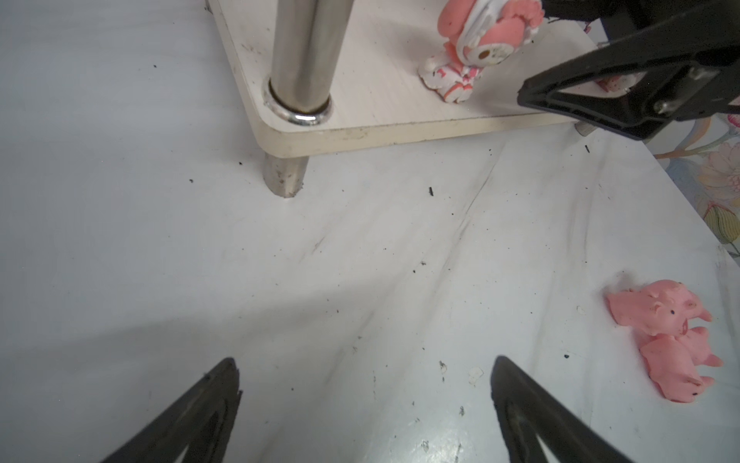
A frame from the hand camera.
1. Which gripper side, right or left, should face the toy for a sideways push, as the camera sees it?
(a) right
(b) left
a
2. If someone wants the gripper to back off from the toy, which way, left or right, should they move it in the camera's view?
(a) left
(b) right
a
